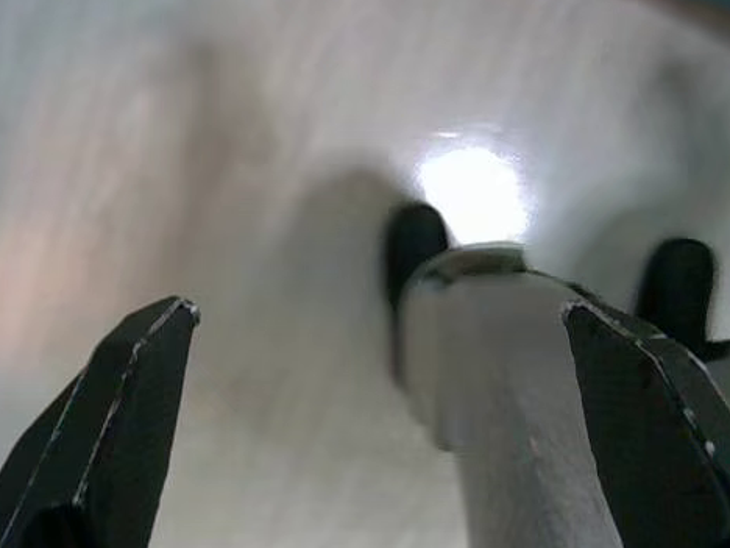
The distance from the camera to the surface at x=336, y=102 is 62.7 centimeters.
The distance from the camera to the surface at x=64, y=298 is 67.6 centimeters.
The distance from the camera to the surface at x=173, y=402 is 10.1 centimeters.
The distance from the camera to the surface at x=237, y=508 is 71.7 centimeters.
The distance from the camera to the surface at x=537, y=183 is 63.0 centimeters.
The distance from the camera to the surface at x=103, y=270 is 67.1 centimeters.
